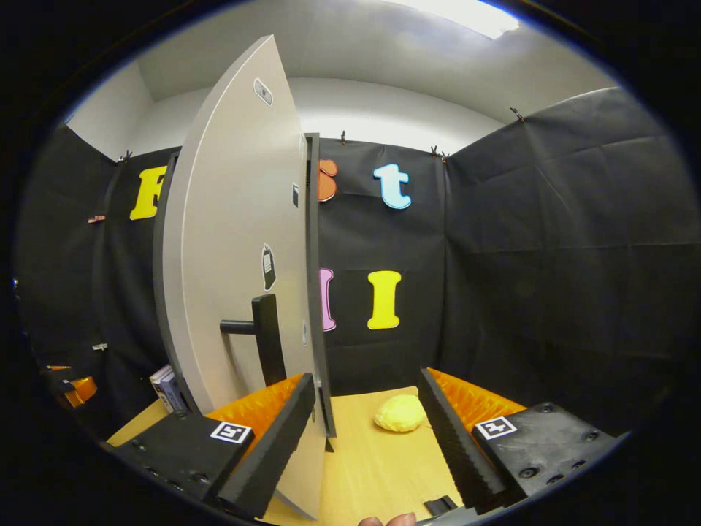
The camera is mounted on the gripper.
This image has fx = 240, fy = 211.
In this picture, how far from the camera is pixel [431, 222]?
106.0 centimetres

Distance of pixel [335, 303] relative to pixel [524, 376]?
82.0 centimetres

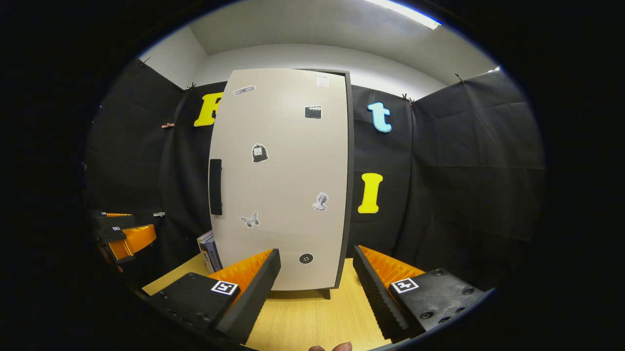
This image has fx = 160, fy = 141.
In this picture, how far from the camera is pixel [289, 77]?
32.6 centimetres

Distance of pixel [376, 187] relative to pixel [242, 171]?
84.4 centimetres

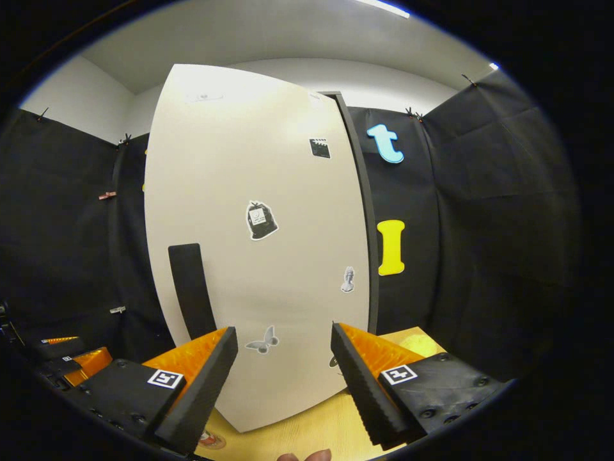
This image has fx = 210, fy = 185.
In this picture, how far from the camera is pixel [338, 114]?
35.0 centimetres

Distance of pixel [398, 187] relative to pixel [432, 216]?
25.5 centimetres

